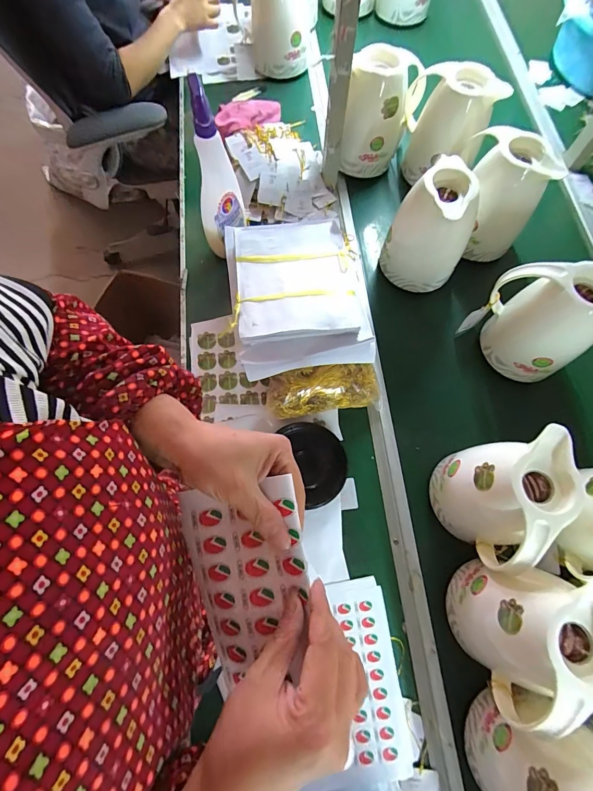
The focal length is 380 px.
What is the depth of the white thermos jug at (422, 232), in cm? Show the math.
Endpoints: (461, 159), (402, 290)
Real size ≈ 24.6 cm
Size in the image = sqrt((461 - 402)^2 + (290 - 159)^2) = 144 px
Distance = focal length * real size / size in the image = 380 * 24.6 / 144 = 64.9 cm
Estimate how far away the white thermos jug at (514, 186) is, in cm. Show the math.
Endpoints: (506, 125), (489, 262)
Real size ≈ 24.7 cm
Size in the image = sqrt((506 - 489)^2 + (262 - 125)^2) = 138 px
Distance = focal length * real size / size in the image = 380 * 24.7 / 138 = 68.0 cm
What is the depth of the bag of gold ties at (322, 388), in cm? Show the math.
Endpoints: (266, 400), (378, 380)
Real size ≈ 18.5 cm
Size in the image = sqrt((378 - 266)^2 + (400 - 380)^2) = 114 px
Distance = focal length * real size / size in the image = 380 * 18.5 / 114 = 61.7 cm
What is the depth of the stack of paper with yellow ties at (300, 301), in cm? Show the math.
Endpoints: (286, 223), (309, 366)
Real size ≈ 23.6 cm
Size in the image = sqrt((309 - 286)^2 + (366 - 223)^2) = 145 px
Distance = focal length * real size / size in the image = 380 * 23.6 / 145 = 61.8 cm
